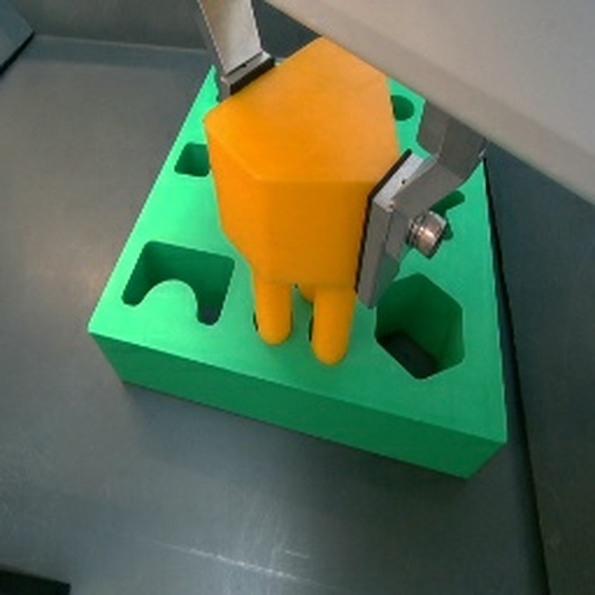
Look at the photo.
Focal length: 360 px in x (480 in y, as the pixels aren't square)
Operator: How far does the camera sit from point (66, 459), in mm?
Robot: Close to 224 mm.
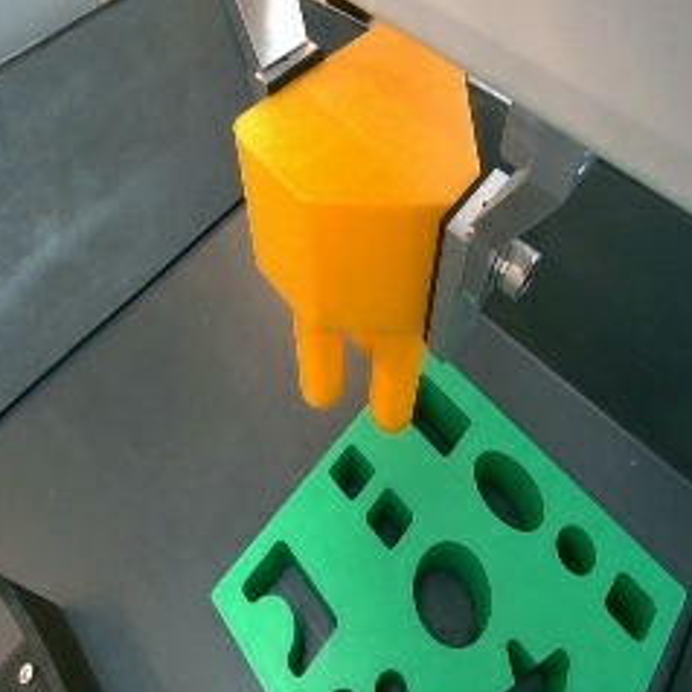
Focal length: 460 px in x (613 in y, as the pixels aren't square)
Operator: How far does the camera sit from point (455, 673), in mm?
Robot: Close to 286 mm.
